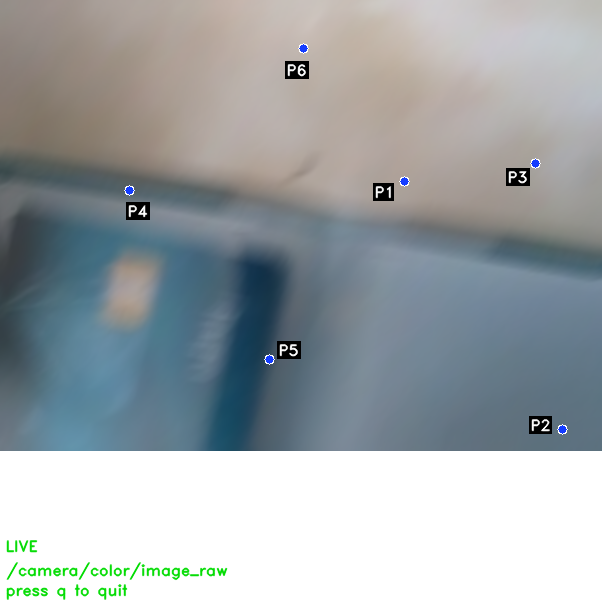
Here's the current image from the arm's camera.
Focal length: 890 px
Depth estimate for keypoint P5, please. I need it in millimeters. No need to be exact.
The camera is separated from keypoint P5 by 140 mm.
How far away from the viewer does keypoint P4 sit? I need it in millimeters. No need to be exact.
From the lens, keypoint P4 is about 157 mm away.
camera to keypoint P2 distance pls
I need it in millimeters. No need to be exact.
Relative to the camera, keypoint P2 sits at a depth of 129 mm.
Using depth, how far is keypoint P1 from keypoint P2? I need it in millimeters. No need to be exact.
Measured in 3D, the distance from keypoint P1 to keypoint P2 is 45 mm.
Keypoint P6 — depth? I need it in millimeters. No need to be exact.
Measured from the camera, keypoint P6 is 156 mm away.
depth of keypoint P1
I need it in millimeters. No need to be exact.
The depth of keypoint P1 is 148 mm.
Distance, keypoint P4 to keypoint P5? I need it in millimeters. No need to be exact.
A string stretched from keypoint P4 to keypoint P5 would measure 41 mm.
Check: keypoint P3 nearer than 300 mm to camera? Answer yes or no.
yes
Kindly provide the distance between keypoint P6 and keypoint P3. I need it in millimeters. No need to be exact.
Between keypoint P6 and keypoint P3, the distance is 43 mm.
